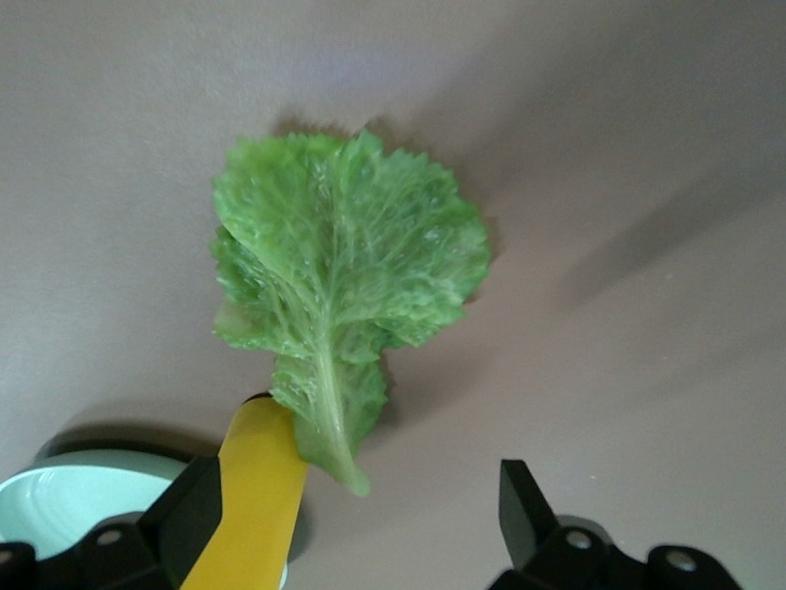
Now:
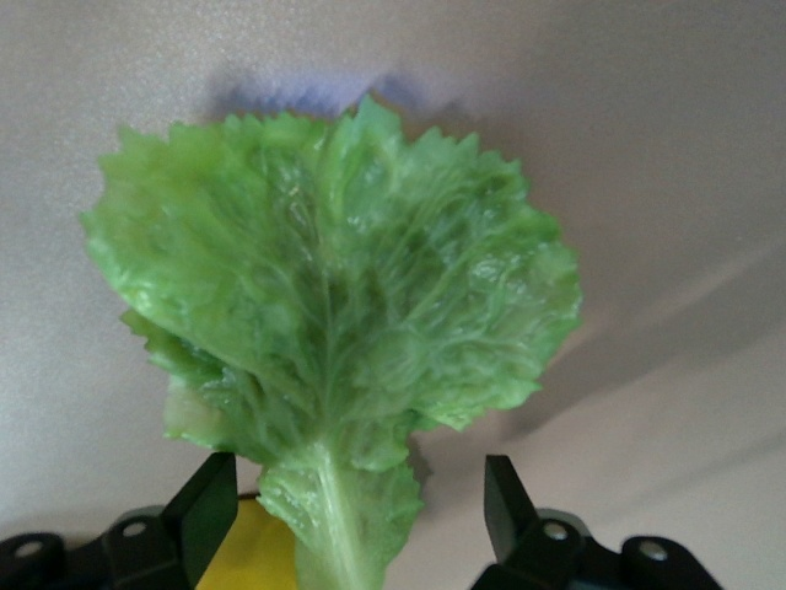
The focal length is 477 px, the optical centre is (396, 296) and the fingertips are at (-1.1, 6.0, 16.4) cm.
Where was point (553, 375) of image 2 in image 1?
[476, 324]
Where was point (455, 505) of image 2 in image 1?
[413, 414]
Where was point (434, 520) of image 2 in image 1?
[398, 426]
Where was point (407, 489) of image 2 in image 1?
[377, 386]
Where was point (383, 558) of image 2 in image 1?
[358, 433]
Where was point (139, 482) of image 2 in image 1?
[190, 378]
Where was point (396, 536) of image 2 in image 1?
[367, 419]
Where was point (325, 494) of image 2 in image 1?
[322, 373]
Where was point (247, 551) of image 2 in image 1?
[264, 424]
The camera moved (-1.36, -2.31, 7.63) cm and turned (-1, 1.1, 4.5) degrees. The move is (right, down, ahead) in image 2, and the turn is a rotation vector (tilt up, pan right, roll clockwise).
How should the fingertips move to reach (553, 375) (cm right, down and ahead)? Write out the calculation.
Same point in image 1: (476, 324)
Lens distortion: small
Corrected for the turn = (476, 324) rotated by (1, -1.1, -4.5) degrees = (468, 310)
Parallax in x = 468 - 553 = -85 px
Pixels from centre = 468 - 396 = 72 px
Depth = (focal length · move right - pixels from centre · move ahead) / parallax = (477 · (-1.36) - 72 · 7.63) / (-85) = (-648.72 - 549.36) / (-85) = -1198.08 / (-85) = 14.1 cm
Right of the camera = (x - centre x) · depth / focal length = (553 - 396) · 14.1 / 477 = 4.6 cm
Down from the camera = (y - centre y) · depth / focal length = (375 - 296) · 14.1 / 477 = 2.3 cm
From the fingertips = (right, down, depth) - fingertips = (4.6, 2.3, 14.1) - (-1.1, 6.0, 16.4) = (5.7, -3.7, -2.3) cm
Would the fingertips close on that exact spot? no
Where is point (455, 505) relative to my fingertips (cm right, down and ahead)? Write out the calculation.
Same point in image 1: (413, 414)
Lens distortion: small
Corrected for the turn = (413, 414) rotated by (1, -1.1, -4.5) degrees = (413, 404)
Parallax in y = 404 - 505 = -101 px
Pixels from centre = 404 - 296 = 108 px
Depth = (focal length · move down - pixels from centre · move ahead) / parallax = (477 · (-2.31) - 108 · 7.63) / (-101) = (-1101.87 - 824.04) / (-101) = -1925.91 / (-101) = 19.1 cm
Right of the camera = (x - centre x) · depth / focal length = (455 - 396) · 19.1 / 477 = 2.4 cm
Down from the camera = (y - centre y) · depth / focal length = (505 - 296) · 19.1 / 477 = 8.4 cm
From the fingertips = (right, down, depth) - fingertips = (2.4, 8.4, 19.1) - (-1.1, 6.0, 16.4) = (3.5, 2.4, 2.7) cm
Would the fingertips close on that exact spot? no
